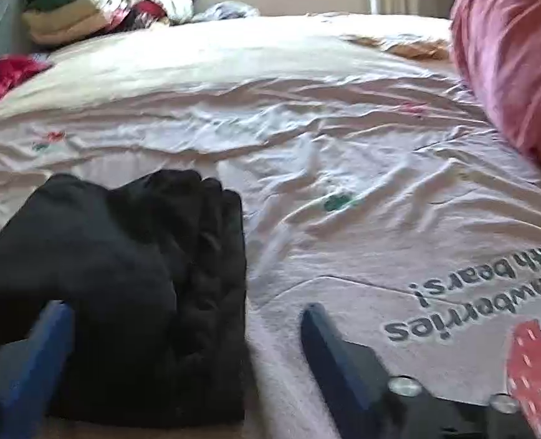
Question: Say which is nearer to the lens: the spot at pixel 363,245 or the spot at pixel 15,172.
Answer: spot at pixel 363,245

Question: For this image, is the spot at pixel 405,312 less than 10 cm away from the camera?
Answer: nope

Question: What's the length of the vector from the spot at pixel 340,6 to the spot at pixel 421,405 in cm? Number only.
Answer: 299.7

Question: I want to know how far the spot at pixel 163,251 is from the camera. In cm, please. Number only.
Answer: 24.5

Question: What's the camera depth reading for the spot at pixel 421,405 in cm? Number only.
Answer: 7.0

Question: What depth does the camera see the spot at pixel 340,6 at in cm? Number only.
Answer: 253.5

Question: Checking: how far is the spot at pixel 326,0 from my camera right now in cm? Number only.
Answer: 251.2

